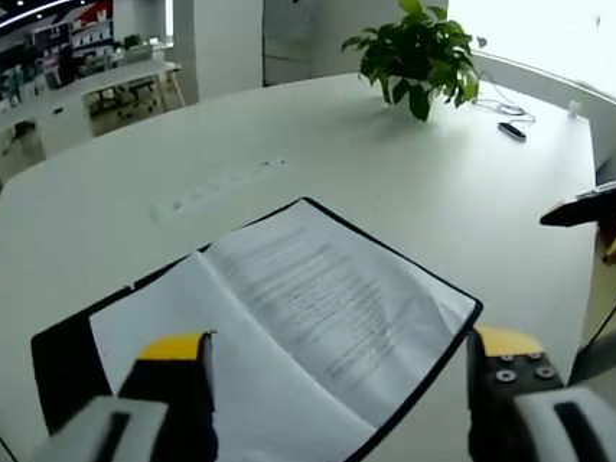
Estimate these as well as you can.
- Is point (305, 33) further away from the camera than point (271, 218)?
- Yes
- What's the depth to point (410, 93)? I need it in inches. Tell me briefly.
- Estimated at 27.6 in.
- Q: distance between the folder near (308, 311) and point (305, 33)? I need it in inches. Tell me briefly.
- Straight line: 126.5 in.
- need distance point (204, 156) to point (410, 93)
I need it in inches. Tell me briefly.
- About 21.2 in, straight-line.
- What's nearer the camera in this picture, the folder near (308, 311) or point (204, 156)? Tell me briefly.
- The folder near (308, 311).
- Please tell me whether point (277, 31) or point (368, 292) is farther from the camera. Tell me briefly.
- Probably point (277, 31).
- distance from camera to point (309, 10)? I need it in inches. Tell me briefly.
- About 99.8 in.
